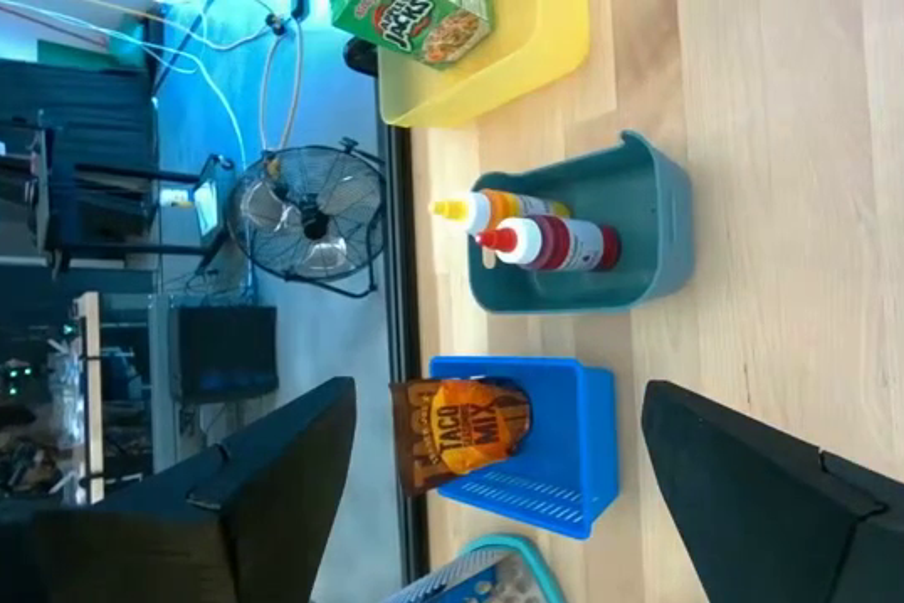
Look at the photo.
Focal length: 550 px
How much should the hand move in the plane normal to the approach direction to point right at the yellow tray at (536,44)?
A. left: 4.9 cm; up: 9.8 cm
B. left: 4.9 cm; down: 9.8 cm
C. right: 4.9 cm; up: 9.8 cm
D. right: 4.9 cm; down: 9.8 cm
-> C. right: 4.9 cm; up: 9.8 cm
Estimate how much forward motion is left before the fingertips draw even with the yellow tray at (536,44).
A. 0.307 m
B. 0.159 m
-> A. 0.307 m
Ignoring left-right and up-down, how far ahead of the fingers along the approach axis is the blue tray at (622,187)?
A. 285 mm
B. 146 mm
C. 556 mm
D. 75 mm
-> A. 285 mm
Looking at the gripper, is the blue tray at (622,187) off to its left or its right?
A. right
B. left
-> A. right
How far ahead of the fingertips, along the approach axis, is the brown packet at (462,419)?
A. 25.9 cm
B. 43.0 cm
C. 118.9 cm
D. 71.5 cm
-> A. 25.9 cm
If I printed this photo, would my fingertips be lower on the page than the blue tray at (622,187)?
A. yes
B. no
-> A. yes
